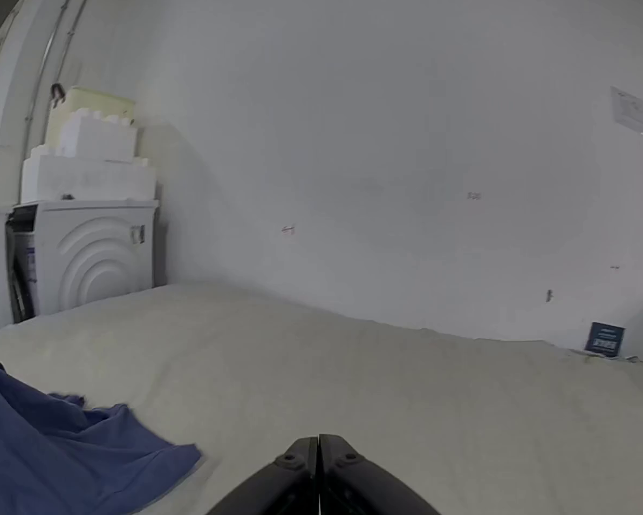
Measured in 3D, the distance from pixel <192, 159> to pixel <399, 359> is 118.0 cm.
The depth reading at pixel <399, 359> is 67.2 cm.
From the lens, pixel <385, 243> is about 104.5 cm away.
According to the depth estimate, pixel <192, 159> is 126.7 cm from the camera.
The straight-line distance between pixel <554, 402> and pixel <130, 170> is 157.8 cm.
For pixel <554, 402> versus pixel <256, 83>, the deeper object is pixel <256, 83>.
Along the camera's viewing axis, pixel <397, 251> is 103.3 cm out.
